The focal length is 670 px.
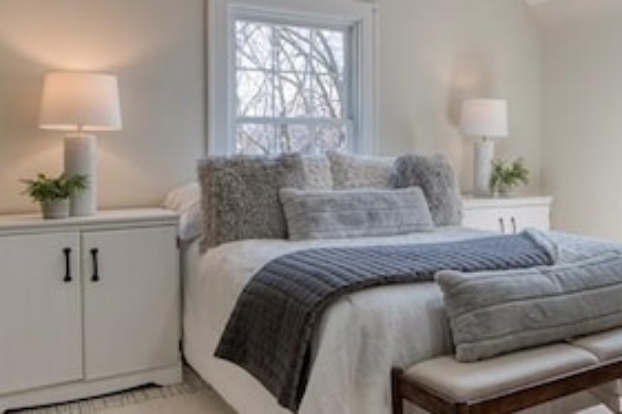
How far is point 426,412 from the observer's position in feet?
7.32

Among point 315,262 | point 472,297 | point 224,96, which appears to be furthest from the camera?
point 224,96

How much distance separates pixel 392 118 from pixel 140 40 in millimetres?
1675

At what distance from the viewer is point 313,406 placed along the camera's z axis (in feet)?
6.98

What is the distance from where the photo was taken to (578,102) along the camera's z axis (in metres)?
4.81

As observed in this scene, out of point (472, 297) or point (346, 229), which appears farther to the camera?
point (346, 229)

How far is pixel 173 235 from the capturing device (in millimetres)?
3561

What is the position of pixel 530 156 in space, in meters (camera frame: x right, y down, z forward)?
(1.80, -0.41, 5.23)

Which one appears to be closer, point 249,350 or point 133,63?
point 249,350

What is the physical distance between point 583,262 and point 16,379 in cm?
250

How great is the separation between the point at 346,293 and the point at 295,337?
0.69ft

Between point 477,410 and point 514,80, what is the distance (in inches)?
149

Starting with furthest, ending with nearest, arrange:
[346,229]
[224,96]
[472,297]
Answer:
[224,96]
[346,229]
[472,297]

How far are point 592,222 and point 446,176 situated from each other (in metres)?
1.62

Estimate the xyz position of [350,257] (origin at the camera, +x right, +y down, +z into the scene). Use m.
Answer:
(0.17, 0.19, 2.60)

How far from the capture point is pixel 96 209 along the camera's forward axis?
3821mm

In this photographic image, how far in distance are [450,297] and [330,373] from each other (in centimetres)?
43

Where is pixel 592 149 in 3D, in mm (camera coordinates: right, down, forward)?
(2125, -426, 4714)

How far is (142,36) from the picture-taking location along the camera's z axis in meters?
3.99

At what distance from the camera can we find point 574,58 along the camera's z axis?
15.9ft

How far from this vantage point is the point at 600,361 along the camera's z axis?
6.83ft

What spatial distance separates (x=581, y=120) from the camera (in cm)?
480
